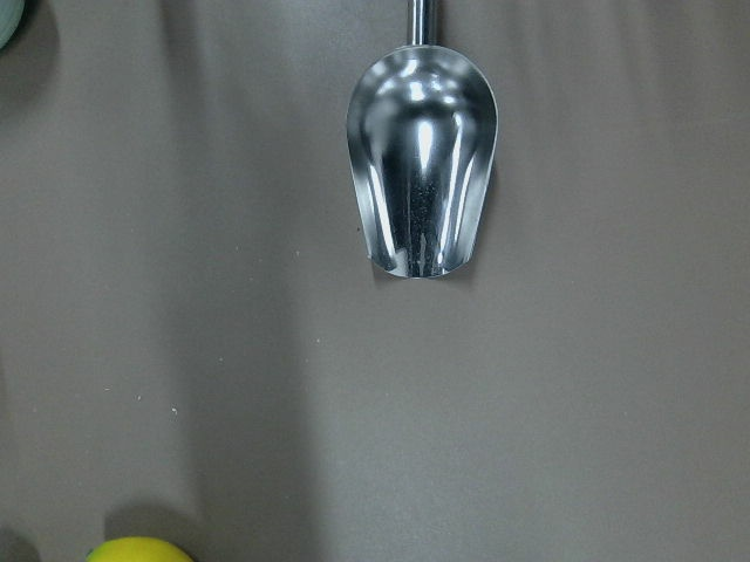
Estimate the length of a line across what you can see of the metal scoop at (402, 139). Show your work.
Actual size ≈ 9.6 cm
Edge pixels: (347, 139), (497, 139)
Size in the image = 497 - 347 = 150 px
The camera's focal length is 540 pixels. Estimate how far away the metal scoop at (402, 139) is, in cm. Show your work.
Distance = focal length × actual size / size in the image = 540 × 9.6 / 150 = 34.6 cm
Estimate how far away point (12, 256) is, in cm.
39.2
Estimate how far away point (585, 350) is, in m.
0.376
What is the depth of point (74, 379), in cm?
38.9
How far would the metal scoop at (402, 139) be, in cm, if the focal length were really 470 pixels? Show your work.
Distance = focal length × actual size / size in the image = 470 × 9.6 / 150 = 30.1 cm
